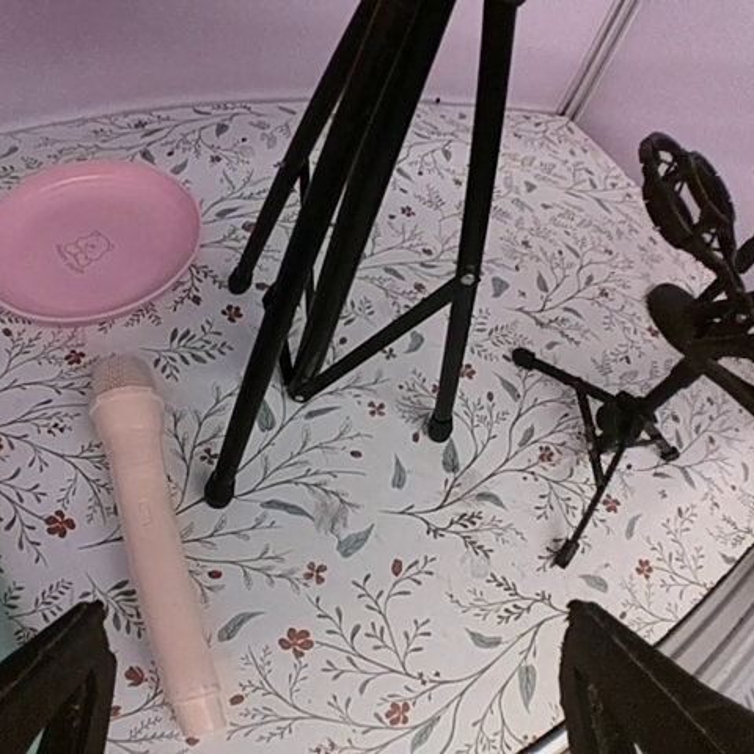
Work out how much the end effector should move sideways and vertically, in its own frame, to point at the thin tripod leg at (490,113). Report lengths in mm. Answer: Right by 64 millimetres, then up by 98 millimetres
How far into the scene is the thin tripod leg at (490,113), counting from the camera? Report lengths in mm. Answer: 199 millimetres
